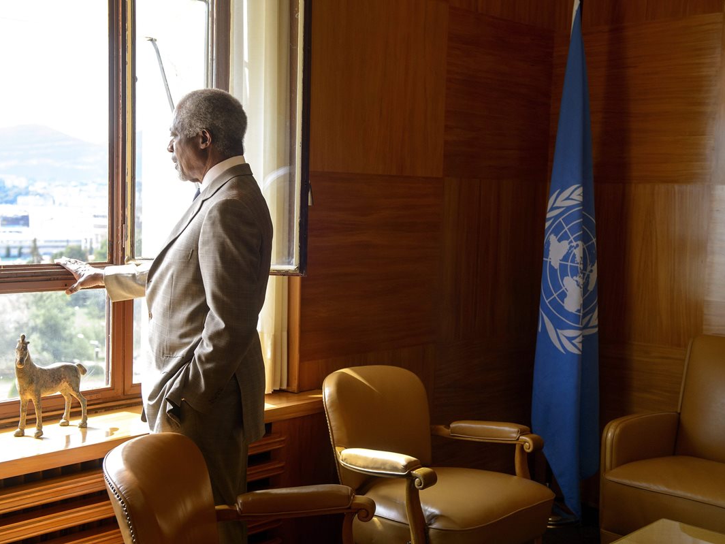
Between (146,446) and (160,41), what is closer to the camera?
(146,446)

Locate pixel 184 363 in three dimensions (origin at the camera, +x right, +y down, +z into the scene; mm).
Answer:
(-464, 240, 2074)

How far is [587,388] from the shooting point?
3.62 metres

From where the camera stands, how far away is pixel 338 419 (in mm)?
2739

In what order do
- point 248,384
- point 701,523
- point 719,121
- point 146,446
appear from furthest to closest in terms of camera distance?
point 719,121 > point 701,523 > point 248,384 > point 146,446

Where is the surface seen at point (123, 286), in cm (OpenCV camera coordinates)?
(-72, 4, 239)

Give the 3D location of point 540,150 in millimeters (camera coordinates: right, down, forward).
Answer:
(904, -617, 4001)

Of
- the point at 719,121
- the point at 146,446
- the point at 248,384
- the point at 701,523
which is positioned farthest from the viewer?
the point at 719,121

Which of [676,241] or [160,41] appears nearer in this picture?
[160,41]

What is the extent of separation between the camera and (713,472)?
2956mm

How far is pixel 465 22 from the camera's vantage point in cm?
353

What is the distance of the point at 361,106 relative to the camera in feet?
10.1

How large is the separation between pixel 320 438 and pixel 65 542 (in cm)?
103

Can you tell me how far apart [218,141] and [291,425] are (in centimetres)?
120

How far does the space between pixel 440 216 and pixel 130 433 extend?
65.7 inches

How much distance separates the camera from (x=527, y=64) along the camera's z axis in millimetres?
3872

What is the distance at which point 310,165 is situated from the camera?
2920mm

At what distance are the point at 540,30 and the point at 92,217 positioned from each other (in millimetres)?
2440

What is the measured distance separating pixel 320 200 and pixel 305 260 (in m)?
0.46

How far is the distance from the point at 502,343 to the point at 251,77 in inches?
75.1

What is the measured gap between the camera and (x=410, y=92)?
329 centimetres

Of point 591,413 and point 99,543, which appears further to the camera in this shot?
point 591,413

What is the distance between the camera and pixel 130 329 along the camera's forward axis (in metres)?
2.67
